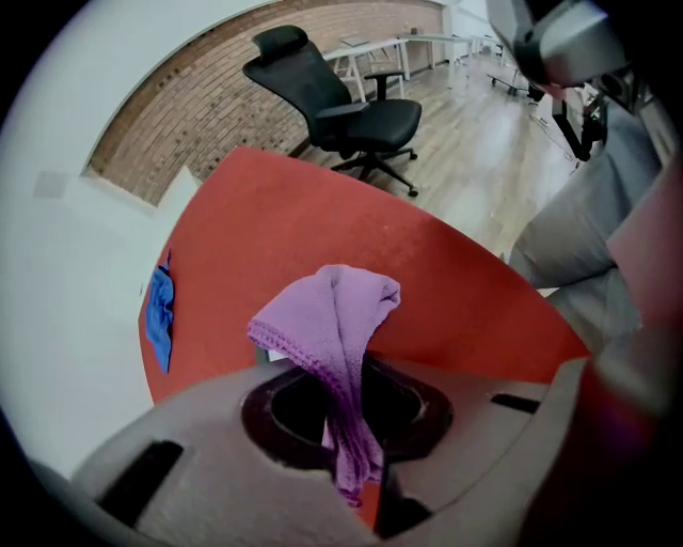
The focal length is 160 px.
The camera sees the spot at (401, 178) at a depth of 95.4 centimetres.
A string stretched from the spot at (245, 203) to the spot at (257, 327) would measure 26.5 centimetres.
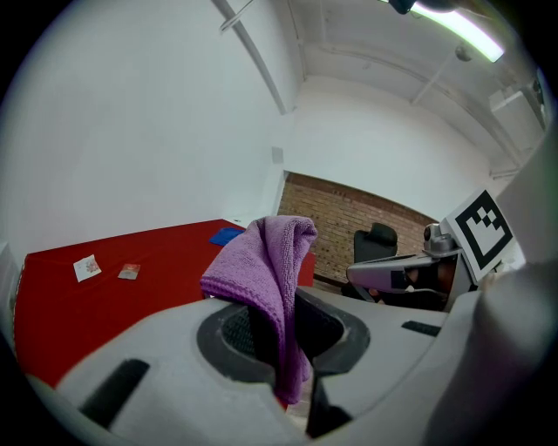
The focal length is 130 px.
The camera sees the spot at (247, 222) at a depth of 119.9 centimetres.
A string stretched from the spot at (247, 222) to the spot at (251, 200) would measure 37.6 centimetres.
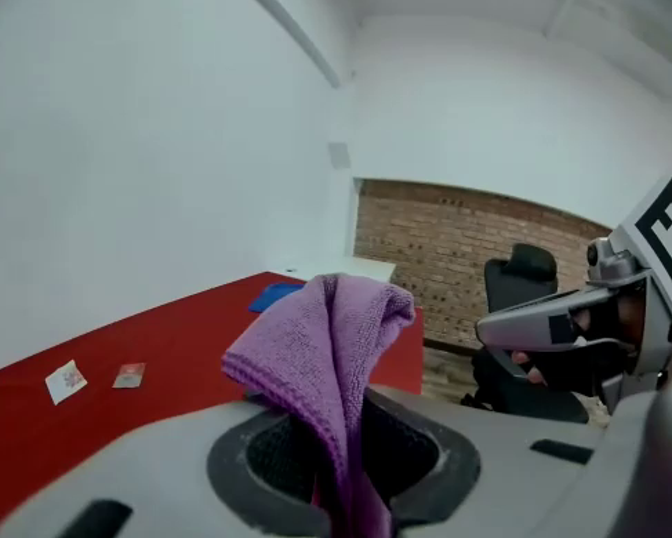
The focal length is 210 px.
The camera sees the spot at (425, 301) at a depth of 181.2 centimetres.
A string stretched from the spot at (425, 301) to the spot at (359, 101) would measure 187.8 centimetres.
